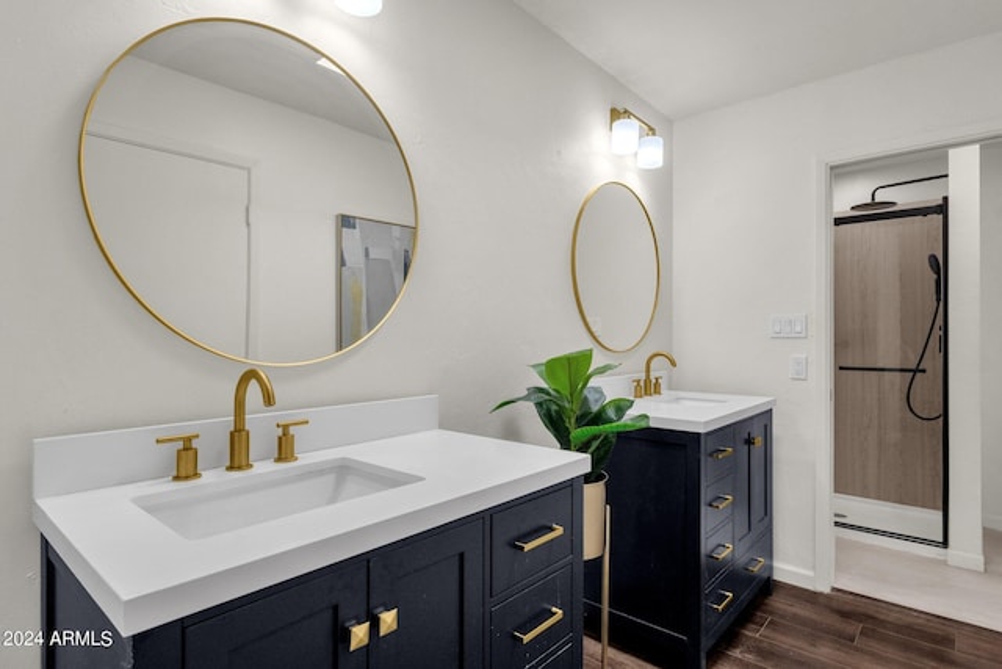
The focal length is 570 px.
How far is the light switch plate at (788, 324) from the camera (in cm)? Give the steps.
Edges: (769, 327), (807, 326)
True size ≈ 18.2 cm
Size in the image = √((807 - 769)² + (327 - 326)²) = 38 px
Depth = focal length · true size / size in the image = 570 · 18.2 / 38 = 273.0 cm
